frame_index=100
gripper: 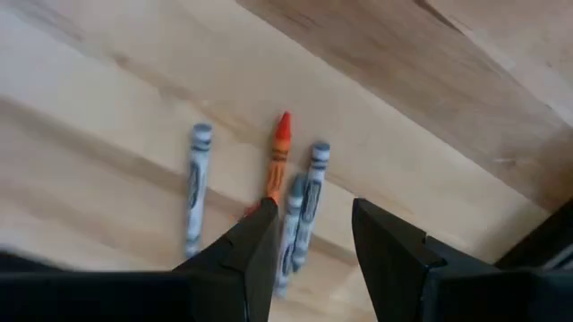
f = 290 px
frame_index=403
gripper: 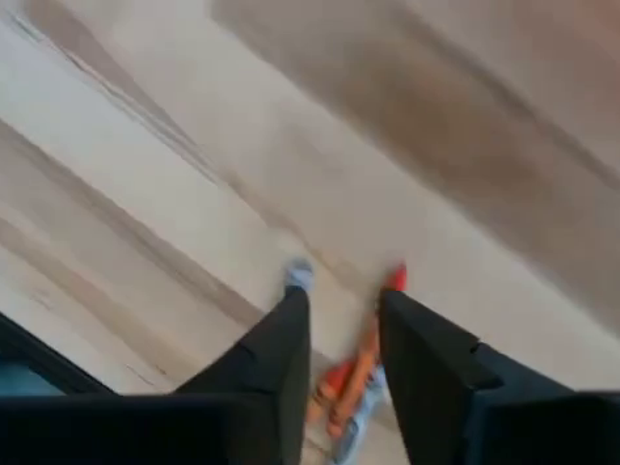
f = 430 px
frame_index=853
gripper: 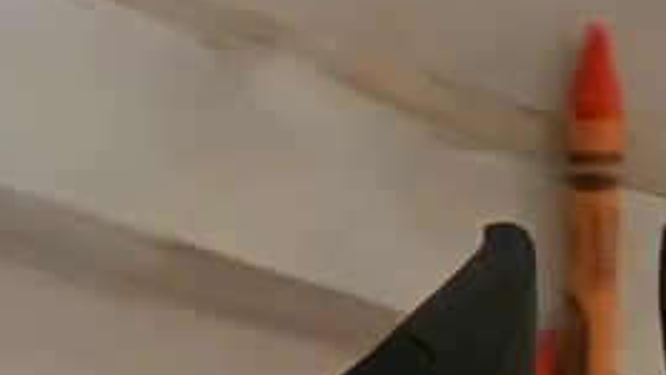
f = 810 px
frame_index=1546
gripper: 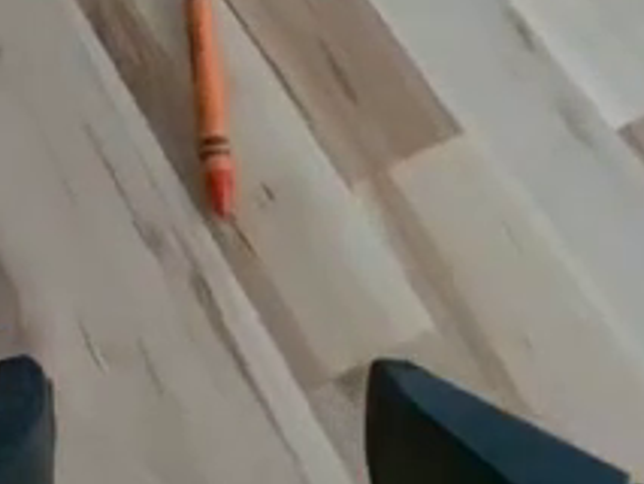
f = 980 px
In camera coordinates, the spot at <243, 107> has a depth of 30.4 cm.
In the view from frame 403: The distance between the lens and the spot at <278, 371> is 6.3 cm.
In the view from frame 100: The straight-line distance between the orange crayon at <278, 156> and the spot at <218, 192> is 4.1 cm.
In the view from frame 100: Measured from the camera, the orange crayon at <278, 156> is 14.8 cm away.
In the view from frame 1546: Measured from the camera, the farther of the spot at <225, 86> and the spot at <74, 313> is the spot at <225, 86>.
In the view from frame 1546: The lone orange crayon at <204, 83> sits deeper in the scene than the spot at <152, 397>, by 4.1 cm.
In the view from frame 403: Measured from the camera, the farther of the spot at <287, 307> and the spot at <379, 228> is the spot at <379, 228>.
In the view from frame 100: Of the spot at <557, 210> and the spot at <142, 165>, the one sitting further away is the spot at <557, 210>.
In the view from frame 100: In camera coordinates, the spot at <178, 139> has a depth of 14.5 cm.
